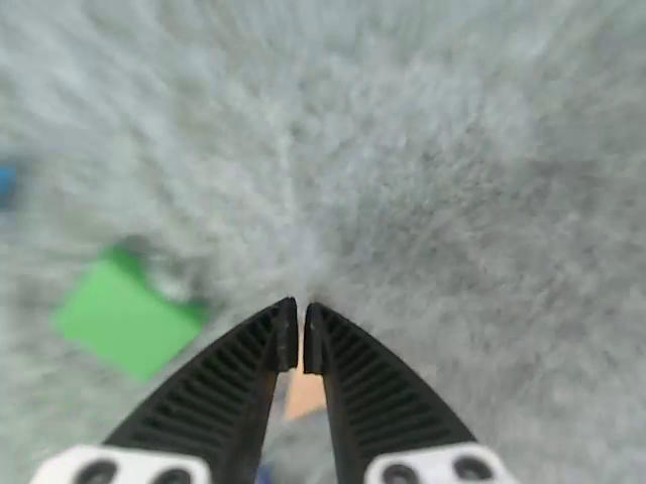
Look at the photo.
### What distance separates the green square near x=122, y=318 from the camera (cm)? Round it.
14 cm

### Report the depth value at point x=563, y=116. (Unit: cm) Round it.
12 cm

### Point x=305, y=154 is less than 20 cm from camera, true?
yes

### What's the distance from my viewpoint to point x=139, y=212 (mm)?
133 mm

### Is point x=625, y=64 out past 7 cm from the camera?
yes

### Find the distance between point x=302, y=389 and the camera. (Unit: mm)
160 mm

